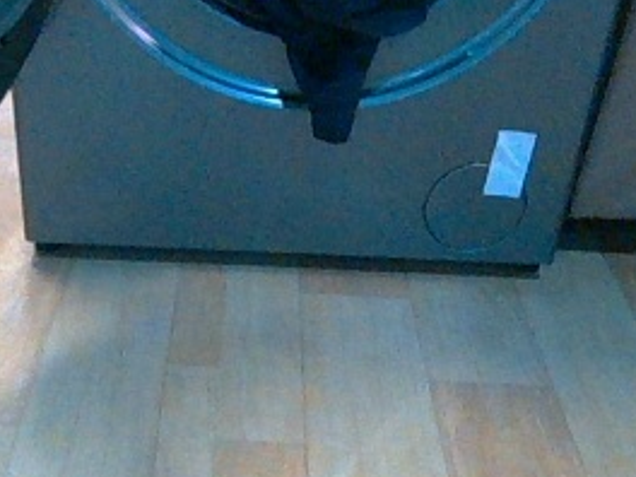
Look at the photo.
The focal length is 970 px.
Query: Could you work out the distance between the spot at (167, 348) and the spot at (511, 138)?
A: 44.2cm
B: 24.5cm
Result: A: 44.2cm
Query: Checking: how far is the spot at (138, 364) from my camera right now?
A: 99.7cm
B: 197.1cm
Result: A: 99.7cm
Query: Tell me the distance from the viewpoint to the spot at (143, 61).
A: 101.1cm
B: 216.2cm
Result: A: 101.1cm
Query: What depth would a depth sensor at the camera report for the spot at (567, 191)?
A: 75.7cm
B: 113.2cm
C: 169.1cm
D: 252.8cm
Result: B: 113.2cm
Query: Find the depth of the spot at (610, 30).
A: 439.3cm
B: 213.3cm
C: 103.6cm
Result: C: 103.6cm
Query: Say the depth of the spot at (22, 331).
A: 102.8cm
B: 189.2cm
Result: A: 102.8cm
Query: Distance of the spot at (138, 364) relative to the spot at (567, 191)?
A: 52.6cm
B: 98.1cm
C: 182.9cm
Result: A: 52.6cm
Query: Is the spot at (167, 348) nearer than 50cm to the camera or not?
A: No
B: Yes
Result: A: No
